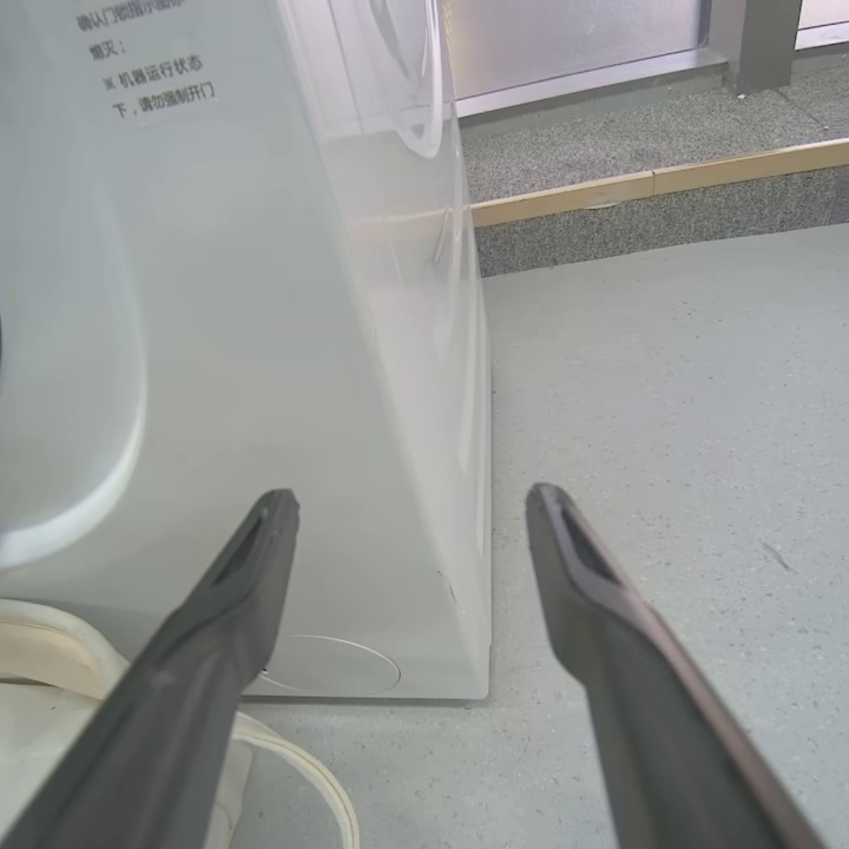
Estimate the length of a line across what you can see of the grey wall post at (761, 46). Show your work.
Real size ≈ 12.6 cm
Edge pixels: (710, 46), (794, 46)
Apparent size = 794 - 710 = 84 px
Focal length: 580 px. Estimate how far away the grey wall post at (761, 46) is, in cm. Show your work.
Distance from the camera = focal length * real size / apparent size = 580 * 12.6 / 84 = 87.0 cm
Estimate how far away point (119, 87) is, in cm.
14.7
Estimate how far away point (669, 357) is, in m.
0.70
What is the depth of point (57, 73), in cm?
14.8
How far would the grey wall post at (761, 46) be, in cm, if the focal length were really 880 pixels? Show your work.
Distance from the camera = focal length * real size / apparent size = 880 * 12.6 / 84 = 132.0 cm
